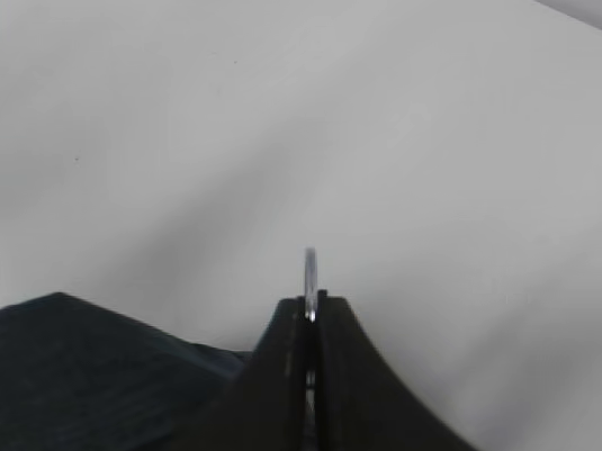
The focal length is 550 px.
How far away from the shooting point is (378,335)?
0.29 meters

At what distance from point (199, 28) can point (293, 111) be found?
0.13m

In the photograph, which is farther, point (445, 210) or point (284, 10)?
point (284, 10)

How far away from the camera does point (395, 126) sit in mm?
354

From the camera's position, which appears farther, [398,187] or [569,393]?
[398,187]

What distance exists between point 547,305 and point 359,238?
10.6 cm

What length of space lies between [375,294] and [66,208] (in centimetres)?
23.3

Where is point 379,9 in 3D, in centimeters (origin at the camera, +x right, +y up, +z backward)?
(5.8, 16.0, -40.8)

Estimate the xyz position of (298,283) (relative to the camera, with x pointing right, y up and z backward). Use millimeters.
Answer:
(-1, -34, -320)

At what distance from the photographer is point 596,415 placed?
245 millimetres

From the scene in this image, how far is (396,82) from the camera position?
37.1cm

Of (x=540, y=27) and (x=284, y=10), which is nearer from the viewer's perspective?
(x=540, y=27)

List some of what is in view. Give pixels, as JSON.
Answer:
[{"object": "ring", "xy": [311, 268]}]

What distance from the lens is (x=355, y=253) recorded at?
0.32 metres

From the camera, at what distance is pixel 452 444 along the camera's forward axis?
6.8cm

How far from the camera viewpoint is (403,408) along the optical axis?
7.6 centimetres

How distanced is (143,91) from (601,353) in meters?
0.36

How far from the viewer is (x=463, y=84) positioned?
0.35m
